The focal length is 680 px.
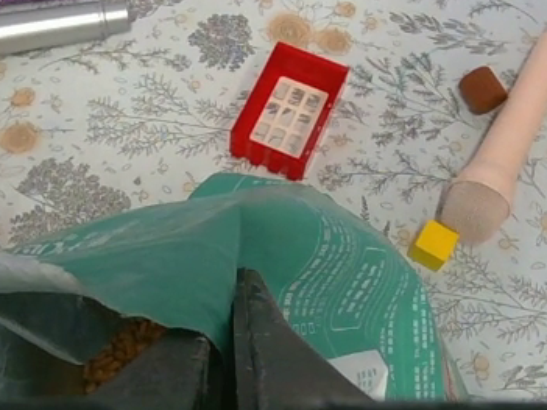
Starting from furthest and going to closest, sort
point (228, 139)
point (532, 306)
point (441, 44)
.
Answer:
point (441, 44) > point (228, 139) > point (532, 306)

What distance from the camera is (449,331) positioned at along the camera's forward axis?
0.50 metres

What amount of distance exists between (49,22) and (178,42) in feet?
0.36

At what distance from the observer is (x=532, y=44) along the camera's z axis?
2.024 ft

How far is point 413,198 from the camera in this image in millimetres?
545

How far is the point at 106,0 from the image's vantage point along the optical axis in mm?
572

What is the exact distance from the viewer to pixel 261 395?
79 millimetres

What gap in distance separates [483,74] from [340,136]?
0.422ft

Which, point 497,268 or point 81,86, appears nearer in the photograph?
point 497,268

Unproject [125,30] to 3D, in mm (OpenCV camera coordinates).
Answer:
(-131, -154, 587)

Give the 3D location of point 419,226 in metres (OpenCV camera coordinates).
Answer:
(0.114, 0.017, 0.535)

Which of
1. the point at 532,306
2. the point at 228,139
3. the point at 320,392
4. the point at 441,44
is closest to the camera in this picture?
the point at 320,392

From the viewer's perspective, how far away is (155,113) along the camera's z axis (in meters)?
0.56

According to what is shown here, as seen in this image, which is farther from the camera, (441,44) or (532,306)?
(441,44)

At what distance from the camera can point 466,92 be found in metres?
0.58

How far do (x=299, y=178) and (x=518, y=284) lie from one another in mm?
184

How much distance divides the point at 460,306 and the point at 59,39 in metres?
0.39

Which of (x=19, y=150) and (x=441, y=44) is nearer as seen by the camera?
(x=19, y=150)

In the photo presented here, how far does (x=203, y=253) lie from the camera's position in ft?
0.43

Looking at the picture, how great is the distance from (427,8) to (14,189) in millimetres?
398

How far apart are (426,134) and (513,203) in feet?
0.33

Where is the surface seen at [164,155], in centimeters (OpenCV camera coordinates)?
(-8.9, -4.1, 54.5)

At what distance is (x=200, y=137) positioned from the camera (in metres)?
0.55
